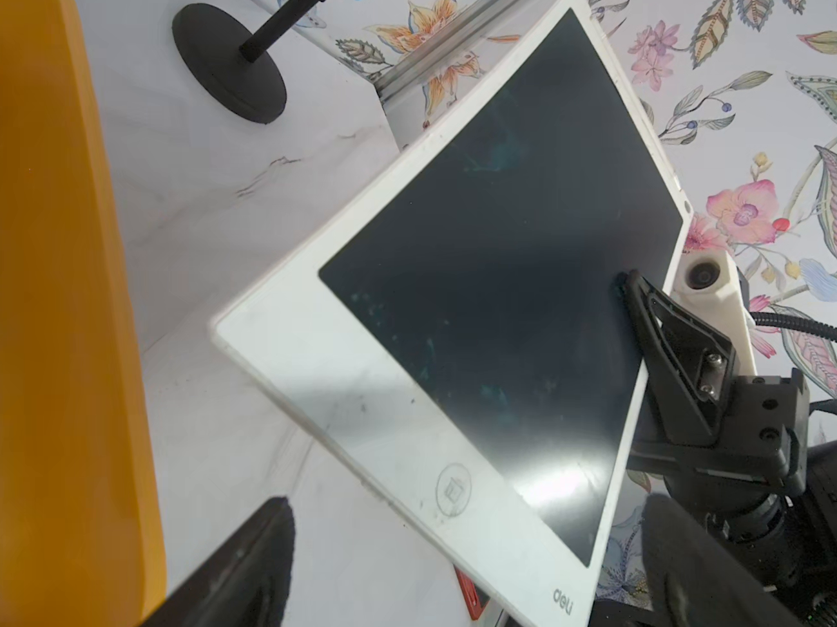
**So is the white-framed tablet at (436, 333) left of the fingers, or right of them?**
Left.

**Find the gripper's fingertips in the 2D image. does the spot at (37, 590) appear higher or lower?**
Lower.

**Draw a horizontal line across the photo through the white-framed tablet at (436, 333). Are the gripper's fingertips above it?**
No.

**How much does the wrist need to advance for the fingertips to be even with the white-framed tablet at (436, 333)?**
Approx. 4.2 centimeters.

